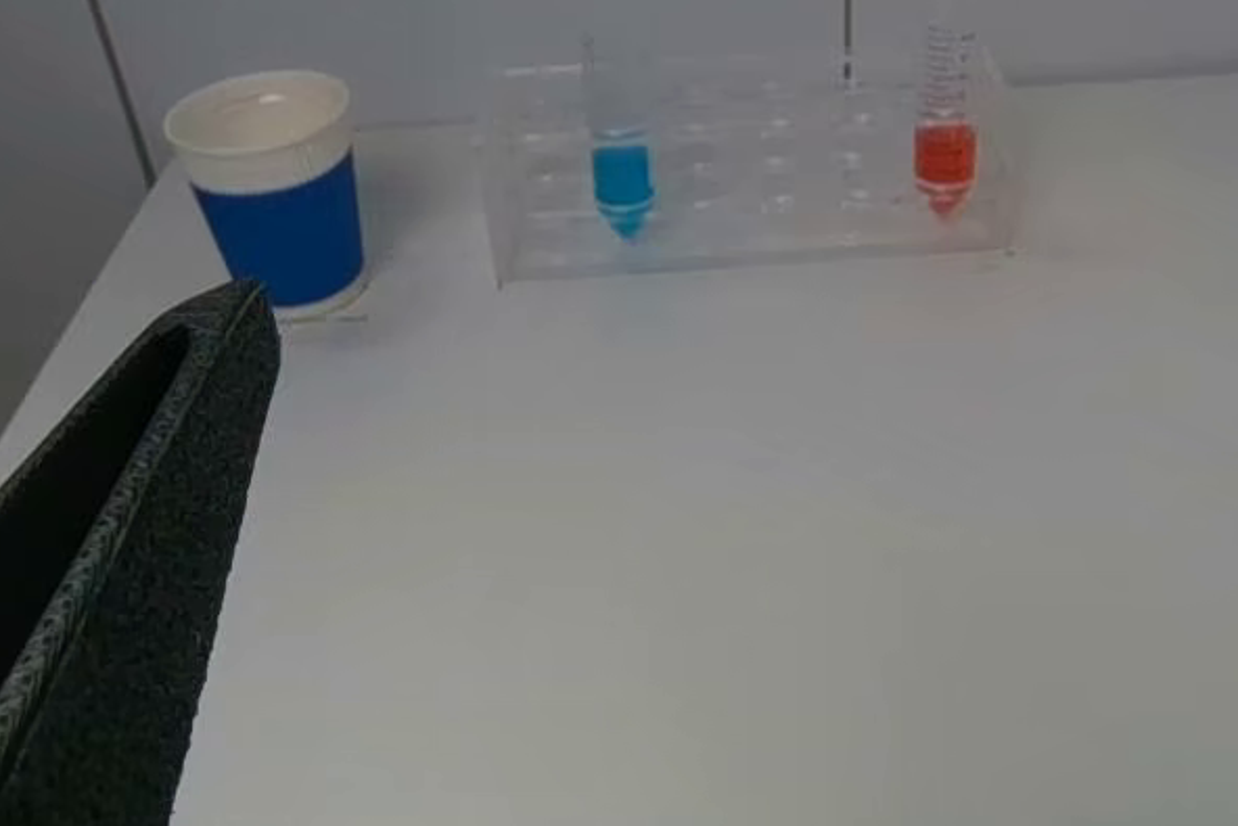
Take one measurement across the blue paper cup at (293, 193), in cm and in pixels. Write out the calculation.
Physical size ~ 6.5 cm
Endpoints: (198, 203), (354, 188)
Size in pixels = sqrt((354 - 198)**2 + (203 - 188)**2) = 157 px
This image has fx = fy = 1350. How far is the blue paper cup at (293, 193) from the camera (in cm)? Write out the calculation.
Depth = focal length * physical size / size in pixels = 1350 * 6.5 / 157 = 55.9 cm
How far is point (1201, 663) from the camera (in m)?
0.41
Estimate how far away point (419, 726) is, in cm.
41.1
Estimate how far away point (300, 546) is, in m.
0.48
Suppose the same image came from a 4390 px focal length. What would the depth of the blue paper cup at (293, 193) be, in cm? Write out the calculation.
Depth = focal length * physical size / size in pixels = 4390 * 6.5 / 157 = 181.8 cm
